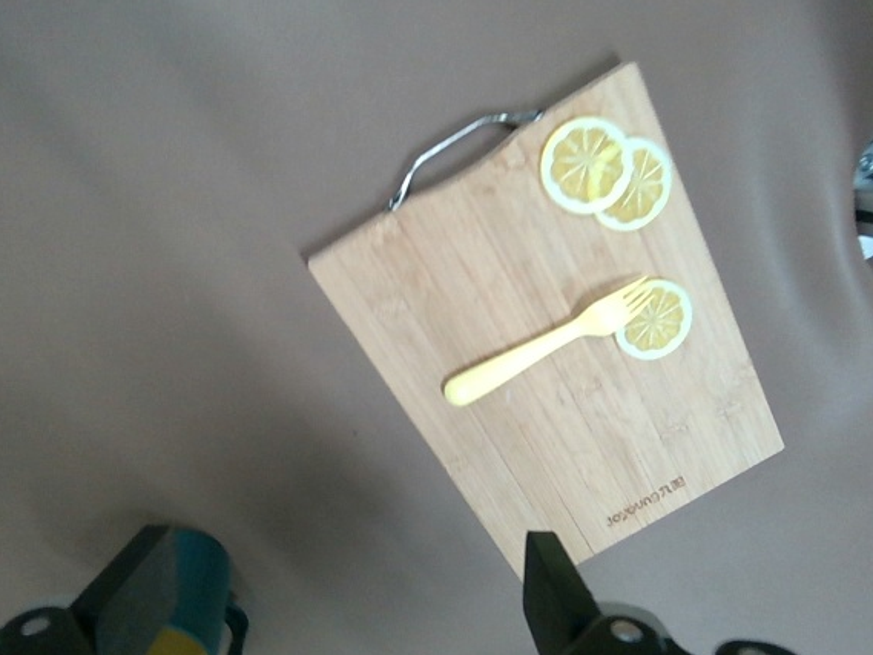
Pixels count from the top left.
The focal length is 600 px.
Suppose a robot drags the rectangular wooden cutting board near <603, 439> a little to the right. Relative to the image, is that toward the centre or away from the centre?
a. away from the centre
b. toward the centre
a
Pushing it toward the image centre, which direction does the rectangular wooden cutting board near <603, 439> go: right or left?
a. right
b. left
b
